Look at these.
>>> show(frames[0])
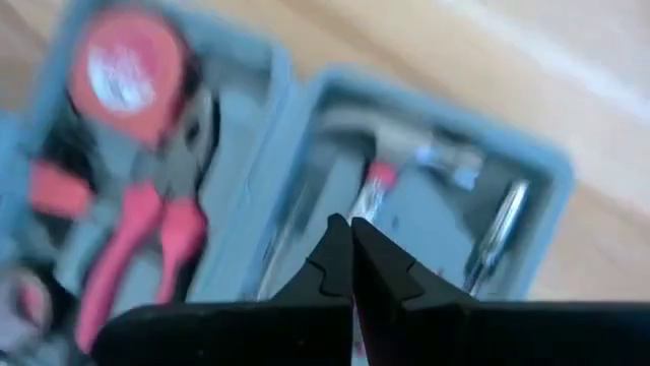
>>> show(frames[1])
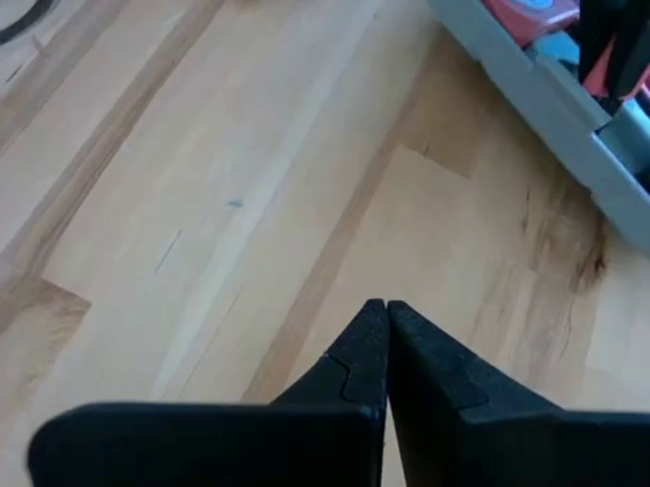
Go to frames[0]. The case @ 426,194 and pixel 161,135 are 136mm apart.
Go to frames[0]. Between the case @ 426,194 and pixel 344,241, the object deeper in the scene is the case @ 426,194.
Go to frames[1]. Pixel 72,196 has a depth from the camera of 196mm.
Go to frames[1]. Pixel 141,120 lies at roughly 211mm from the camera.
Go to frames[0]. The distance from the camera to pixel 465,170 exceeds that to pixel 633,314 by 123mm.
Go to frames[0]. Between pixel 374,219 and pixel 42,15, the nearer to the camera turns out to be pixel 374,219.
